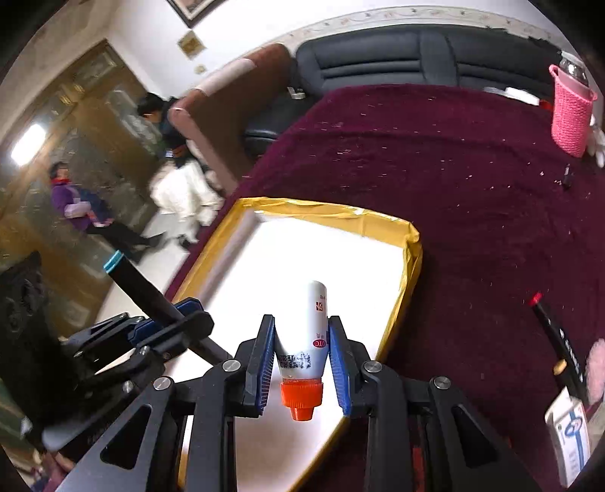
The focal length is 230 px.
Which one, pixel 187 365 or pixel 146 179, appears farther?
pixel 146 179

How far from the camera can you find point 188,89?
1904 millimetres

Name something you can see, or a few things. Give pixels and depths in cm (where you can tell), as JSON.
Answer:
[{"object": "tray", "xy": [401, 223], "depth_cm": 17.1}, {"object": "pink knitted sleeve", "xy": [571, 110]}, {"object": "orange cap", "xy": [302, 394], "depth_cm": 9.9}]

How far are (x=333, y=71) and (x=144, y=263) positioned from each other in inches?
95.75

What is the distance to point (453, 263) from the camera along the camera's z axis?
176 millimetres

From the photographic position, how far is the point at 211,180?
4.740 feet

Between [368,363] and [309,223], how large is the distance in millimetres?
187

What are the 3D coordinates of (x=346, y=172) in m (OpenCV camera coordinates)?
(0.064, -0.120, 0.293)

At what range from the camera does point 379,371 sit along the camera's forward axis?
0.07m

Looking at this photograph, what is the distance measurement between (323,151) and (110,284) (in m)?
3.14

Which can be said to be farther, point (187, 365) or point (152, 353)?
point (187, 365)

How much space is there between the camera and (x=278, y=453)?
148 mm

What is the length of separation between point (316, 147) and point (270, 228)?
6.89 inches

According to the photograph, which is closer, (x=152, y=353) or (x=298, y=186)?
(x=152, y=353)

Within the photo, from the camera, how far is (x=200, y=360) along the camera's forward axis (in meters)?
0.23

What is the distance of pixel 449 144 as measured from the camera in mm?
244

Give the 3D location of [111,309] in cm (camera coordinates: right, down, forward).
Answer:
(-218.7, 55.7, 200.5)

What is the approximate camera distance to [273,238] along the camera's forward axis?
0.896ft
